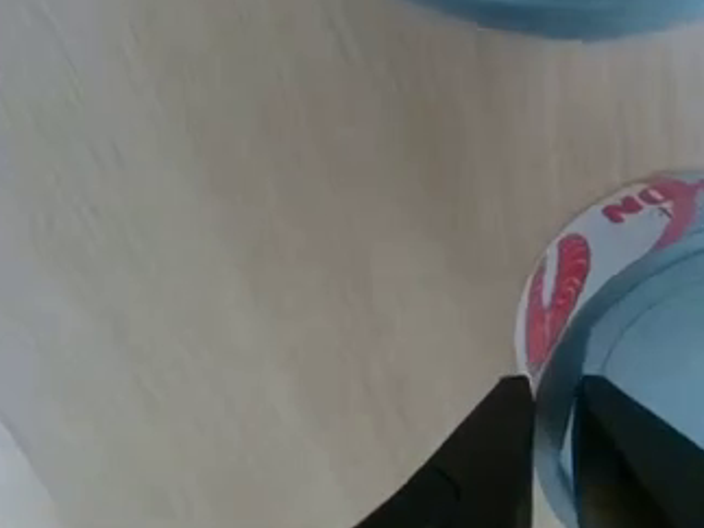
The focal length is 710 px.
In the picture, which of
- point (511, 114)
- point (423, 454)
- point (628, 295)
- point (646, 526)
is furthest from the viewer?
point (423, 454)

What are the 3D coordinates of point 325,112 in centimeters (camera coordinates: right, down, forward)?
(-0.4, -2.7, 13.1)

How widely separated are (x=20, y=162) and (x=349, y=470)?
0.088 m

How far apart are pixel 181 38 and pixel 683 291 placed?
0.094 m

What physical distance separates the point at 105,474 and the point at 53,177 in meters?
0.066

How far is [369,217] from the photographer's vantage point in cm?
13.7

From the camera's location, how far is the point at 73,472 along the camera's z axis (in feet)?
0.543

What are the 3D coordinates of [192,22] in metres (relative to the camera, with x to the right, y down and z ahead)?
(-0.026, -0.041, 0.128)

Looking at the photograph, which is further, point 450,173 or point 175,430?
point 175,430

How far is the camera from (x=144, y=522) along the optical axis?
16.9 centimetres

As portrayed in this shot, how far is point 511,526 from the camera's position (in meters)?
0.066

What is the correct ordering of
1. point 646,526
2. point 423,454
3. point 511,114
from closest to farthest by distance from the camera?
1. point 646,526
2. point 511,114
3. point 423,454

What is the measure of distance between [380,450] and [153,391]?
4.8 centimetres

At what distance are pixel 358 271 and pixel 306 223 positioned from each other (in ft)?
0.045

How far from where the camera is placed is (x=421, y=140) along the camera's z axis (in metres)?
0.131

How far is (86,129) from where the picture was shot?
0.137 m

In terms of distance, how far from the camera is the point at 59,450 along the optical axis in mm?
164

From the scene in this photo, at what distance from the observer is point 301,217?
13.9 centimetres

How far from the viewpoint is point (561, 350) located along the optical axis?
10.7cm

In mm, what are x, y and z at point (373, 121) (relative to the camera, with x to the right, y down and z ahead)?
(5, -26, 131)

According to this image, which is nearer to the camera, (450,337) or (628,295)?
(628,295)

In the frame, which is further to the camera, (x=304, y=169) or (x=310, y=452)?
(x=310, y=452)
